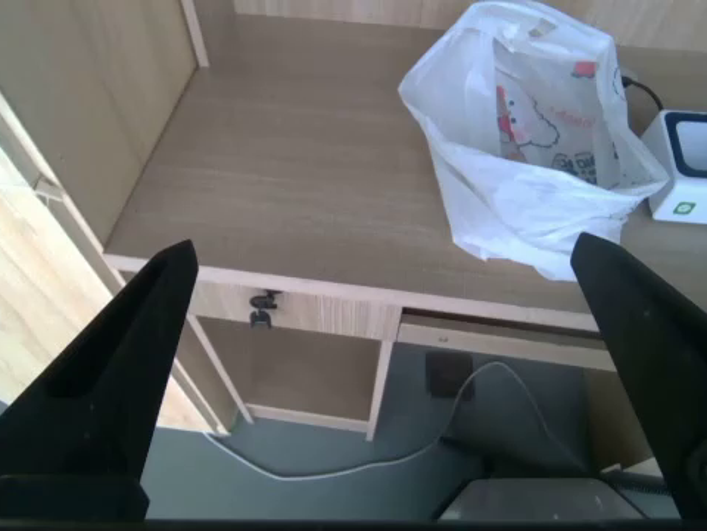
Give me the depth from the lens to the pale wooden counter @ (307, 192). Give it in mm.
~545 millimetres

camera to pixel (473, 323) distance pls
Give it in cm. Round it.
~57 centimetres

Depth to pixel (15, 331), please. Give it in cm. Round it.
~65 centimetres

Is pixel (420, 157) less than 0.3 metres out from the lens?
no

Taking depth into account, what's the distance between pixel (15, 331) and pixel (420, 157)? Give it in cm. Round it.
~59 centimetres

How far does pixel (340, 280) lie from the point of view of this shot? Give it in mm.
~481 millimetres

